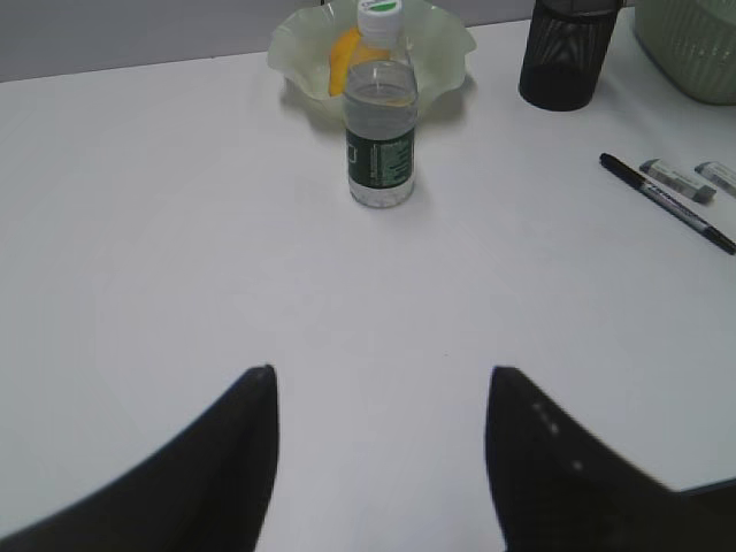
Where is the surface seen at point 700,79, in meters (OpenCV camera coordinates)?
(0.335, -0.178, 0.576)

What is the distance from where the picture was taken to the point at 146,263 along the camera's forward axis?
0.46m

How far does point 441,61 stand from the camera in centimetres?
60.7

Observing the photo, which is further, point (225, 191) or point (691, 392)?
point (225, 191)

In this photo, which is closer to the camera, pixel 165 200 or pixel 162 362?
pixel 162 362

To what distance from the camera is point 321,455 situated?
35.7 cm

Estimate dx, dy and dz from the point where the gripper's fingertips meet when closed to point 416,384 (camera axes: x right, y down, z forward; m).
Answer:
(0.031, 0.057, 0.267)

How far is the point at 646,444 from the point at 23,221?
1.699ft

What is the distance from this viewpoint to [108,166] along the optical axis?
54.5 centimetres

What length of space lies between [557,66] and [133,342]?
0.46 metres

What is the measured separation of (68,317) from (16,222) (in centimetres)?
13.0

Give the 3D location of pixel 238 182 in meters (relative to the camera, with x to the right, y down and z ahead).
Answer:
(-0.121, -0.069, 0.527)

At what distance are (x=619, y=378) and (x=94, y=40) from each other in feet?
2.04

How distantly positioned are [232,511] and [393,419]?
29.3 centimetres

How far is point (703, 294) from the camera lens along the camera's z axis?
435 mm

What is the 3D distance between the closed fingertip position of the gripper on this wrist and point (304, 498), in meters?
0.25

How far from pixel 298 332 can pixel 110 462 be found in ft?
0.47

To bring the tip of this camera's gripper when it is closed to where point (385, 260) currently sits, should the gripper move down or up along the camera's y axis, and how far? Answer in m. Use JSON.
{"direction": "up", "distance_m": 0.028}

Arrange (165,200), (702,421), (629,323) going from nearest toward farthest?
(702,421), (629,323), (165,200)

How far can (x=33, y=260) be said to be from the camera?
468 mm

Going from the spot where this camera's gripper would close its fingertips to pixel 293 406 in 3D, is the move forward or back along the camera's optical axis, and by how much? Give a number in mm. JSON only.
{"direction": "forward", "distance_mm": 259}

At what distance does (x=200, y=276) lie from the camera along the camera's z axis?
0.45 m

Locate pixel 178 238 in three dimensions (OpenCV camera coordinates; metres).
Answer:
(-0.161, -0.015, 0.482)

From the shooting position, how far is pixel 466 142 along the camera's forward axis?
56.1cm

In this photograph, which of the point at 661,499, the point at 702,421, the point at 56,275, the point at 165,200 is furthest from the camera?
the point at 165,200

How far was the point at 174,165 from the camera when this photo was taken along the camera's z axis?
1.787 ft

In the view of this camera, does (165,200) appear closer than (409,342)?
No
